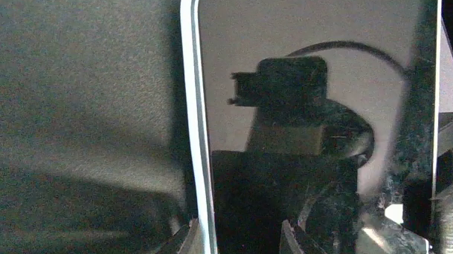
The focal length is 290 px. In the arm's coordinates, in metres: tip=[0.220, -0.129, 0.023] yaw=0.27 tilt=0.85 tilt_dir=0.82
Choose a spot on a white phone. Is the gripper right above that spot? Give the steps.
White phone: pixel (326, 44)
Where the gripper would land: (214, 229)
Error right in the image ≈ 0.036 m
Error up in the image ≈ 0.069 m
Image right, in the arm's axes = (cos(yaw), sin(yaw)) = (cos(0.27), sin(0.27)) = (0.964, 0.267)
Image up, in the arm's axes = (-sin(yaw), cos(yaw)) = (-0.267, 0.964)
Move = error right * image right + error up * image up = 0.036 * (0.964, 0.267) + 0.069 * (-0.267, 0.964) = (0.016, 0.076) m
New position = tip + move = (0.220, -0.129) + (0.016, 0.076) = (0.236, -0.053) m
Length of the move = sqrt(0.016^2 + 0.076^2) = 0.078 m
Lined up (within 0.02 m)? 0.078 >= 0.02, so no
